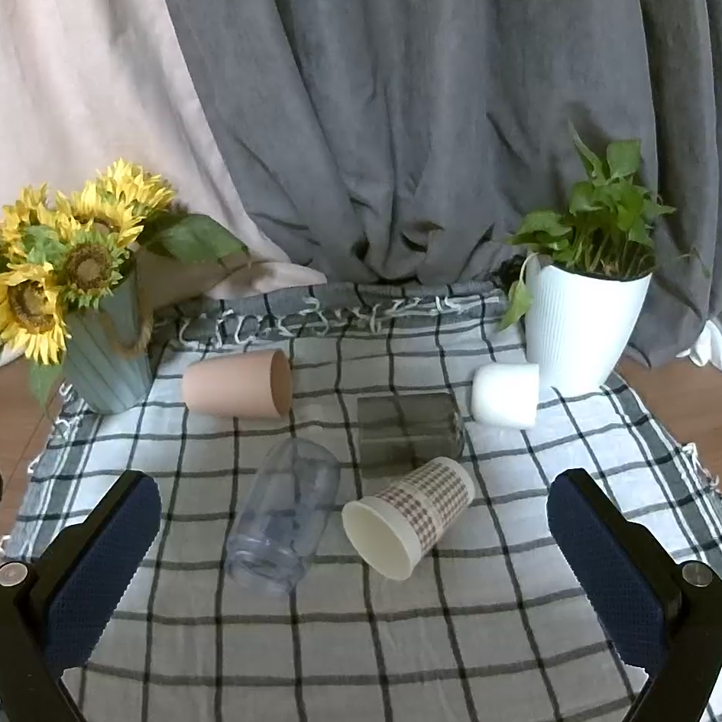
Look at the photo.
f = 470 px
<question>From which side should air be blown at the small white cup at [505, 395] to move it away from the photo's middle, right or left?</question>
<answer>left</answer>
<question>If the small white cup at [505, 395] is going to bump into the pink cup at [240, 383] by moving sideways, it has to move which way in the picture, right or left?</question>
<answer>left</answer>
<question>Suppose the pink cup at [240, 383] and the sunflower vase at [110, 349] swapped positions. From the camera's view, which side of the pink cup at [240, 383] would the sunflower vase at [110, 349] sit on, left or right?</question>
<answer>right</answer>
<question>Would shoving the sunflower vase at [110, 349] leftward bring it closer to the middle of the picture?</question>
<answer>no</answer>
